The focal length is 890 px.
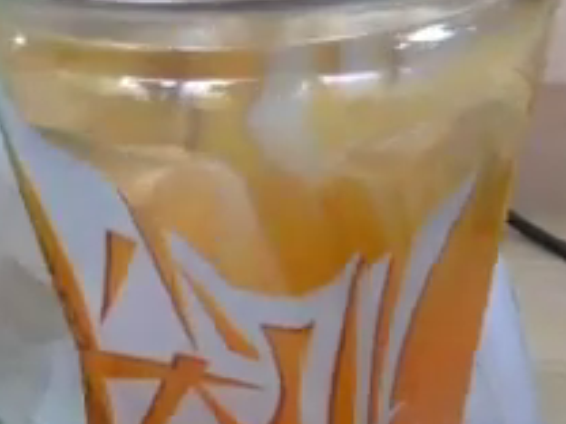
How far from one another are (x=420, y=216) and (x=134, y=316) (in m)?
0.03

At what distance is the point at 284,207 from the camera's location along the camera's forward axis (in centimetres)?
8.7

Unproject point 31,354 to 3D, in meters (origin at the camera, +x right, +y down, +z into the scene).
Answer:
(-0.081, 0.046, 0.275)

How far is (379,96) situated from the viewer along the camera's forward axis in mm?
84

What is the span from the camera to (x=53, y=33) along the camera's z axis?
82mm

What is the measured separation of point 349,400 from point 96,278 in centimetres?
3.4

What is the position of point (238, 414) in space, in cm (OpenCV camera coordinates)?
(-0.5, 2.4, 10.3)

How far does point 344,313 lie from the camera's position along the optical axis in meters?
0.10

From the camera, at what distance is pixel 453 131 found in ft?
0.29

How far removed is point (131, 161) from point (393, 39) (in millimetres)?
26

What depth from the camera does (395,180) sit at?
0.293ft

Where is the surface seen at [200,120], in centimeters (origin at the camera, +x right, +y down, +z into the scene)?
(-0.8, -0.8, 8.2)

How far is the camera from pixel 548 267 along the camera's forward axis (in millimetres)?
330

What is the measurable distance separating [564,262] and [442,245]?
249mm

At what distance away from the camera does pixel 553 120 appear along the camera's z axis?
43.2cm

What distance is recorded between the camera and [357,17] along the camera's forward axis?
0.264 ft

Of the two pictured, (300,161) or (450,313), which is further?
(450,313)

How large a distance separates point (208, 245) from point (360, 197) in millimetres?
16
